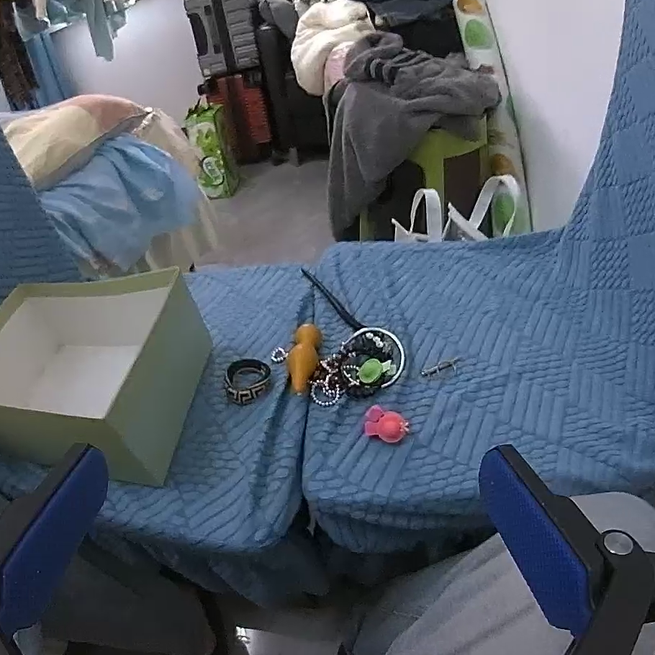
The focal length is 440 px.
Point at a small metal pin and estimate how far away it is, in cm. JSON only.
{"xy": [440, 368], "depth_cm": 41.2}
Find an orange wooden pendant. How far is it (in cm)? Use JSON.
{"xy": [303, 363], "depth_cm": 41.0}
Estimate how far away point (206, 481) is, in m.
0.362
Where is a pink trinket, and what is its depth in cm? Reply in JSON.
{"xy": [386, 424], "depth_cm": 35.4}
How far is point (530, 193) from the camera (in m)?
0.895
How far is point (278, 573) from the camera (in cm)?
38.8
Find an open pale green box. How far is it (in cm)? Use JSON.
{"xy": [150, 408], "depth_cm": 35.0}
